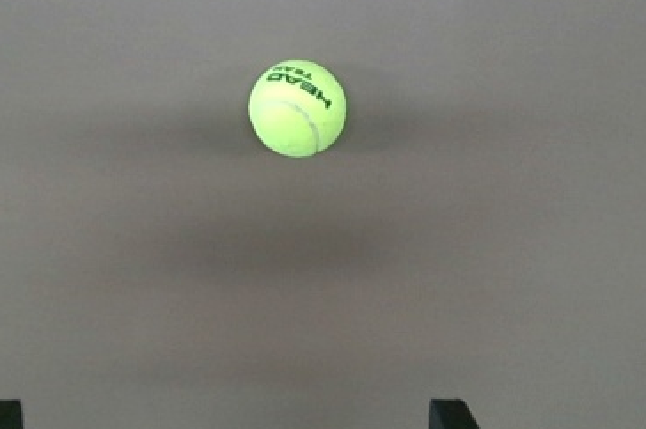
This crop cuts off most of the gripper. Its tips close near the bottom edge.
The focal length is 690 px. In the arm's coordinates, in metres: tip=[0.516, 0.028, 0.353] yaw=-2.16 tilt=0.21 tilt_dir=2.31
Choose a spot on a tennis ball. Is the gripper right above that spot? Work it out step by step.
Tennis ball: pixel (295, 98)
Spot straight below the gripper: (278, 116)
Error right in the picture ≈ 0.011 m
Error up in the picture ≈ 0.012 m
Picture right, in the arm's axes = (cos(yaw), sin(yaw)) = (cos(-2.16), sin(-2.16)) = (-0.556, -0.831)
Picture up, in the arm's axes = (-sin(yaw), cos(yaw)) = (0.831, -0.556)
Move = error right * picture right + error up * picture up = 0.011 * (-0.556, -0.831) + 0.012 * (0.831, -0.556) = (0.004, -0.016) m
Target = tip + move = (0.516, 0.028) + (0.004, -0.016) = (0.520, 0.012) m
Length of the move = sqrt(0.004^2 + (-0.016)^2) = 0.016 m
Lined up (within 0.02 m)? 0.016 < 0.02, so yes
